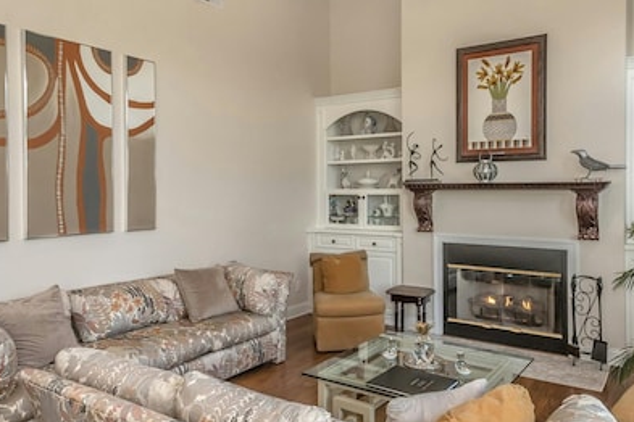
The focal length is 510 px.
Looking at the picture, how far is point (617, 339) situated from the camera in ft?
13.4

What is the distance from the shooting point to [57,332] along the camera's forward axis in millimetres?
3043

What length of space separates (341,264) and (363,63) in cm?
265

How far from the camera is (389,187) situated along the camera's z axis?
5.70 meters

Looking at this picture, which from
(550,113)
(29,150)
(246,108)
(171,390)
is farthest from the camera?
(246,108)

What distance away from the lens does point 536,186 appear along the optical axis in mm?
4281

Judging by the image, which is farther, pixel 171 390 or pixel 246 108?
pixel 246 108

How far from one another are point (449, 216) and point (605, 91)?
5.58 feet

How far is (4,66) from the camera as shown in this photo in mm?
3323

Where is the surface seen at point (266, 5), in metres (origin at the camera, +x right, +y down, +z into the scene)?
(-0.51, -2.13, 5.32)

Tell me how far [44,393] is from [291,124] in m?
4.13

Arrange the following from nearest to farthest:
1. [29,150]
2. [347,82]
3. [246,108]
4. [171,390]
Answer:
[171,390] < [29,150] < [246,108] < [347,82]

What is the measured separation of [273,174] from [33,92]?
2466mm

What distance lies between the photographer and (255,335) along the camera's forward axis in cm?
395

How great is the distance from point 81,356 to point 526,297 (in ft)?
12.4

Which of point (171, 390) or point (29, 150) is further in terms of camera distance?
point (29, 150)

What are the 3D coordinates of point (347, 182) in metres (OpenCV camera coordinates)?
(0.37, -0.34, 6.09)

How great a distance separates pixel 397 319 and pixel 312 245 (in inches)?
55.9

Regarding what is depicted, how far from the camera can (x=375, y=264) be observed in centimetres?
543

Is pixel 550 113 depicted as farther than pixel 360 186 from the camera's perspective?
No

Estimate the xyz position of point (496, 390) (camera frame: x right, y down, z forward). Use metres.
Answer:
(0.51, 0.51, 1.46)

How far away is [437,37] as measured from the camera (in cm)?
489

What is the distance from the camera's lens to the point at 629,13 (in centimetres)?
422
